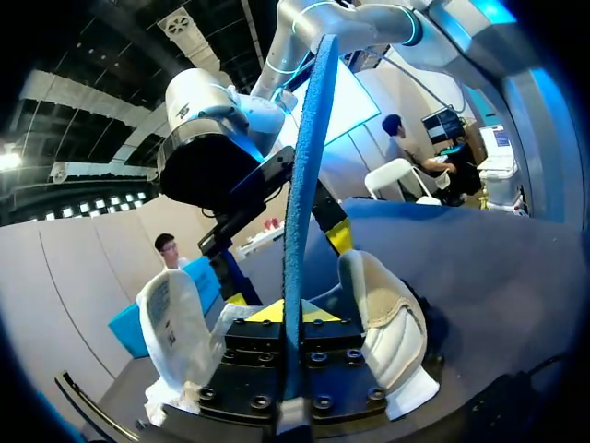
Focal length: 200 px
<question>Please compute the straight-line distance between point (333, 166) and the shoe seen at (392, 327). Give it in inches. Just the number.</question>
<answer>83.7</answer>
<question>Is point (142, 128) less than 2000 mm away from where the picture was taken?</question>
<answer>no</answer>
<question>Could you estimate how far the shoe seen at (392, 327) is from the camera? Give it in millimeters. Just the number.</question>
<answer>72</answer>
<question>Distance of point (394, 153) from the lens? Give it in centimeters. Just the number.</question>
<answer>162.9</answer>
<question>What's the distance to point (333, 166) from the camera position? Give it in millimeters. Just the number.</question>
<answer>2042</answer>
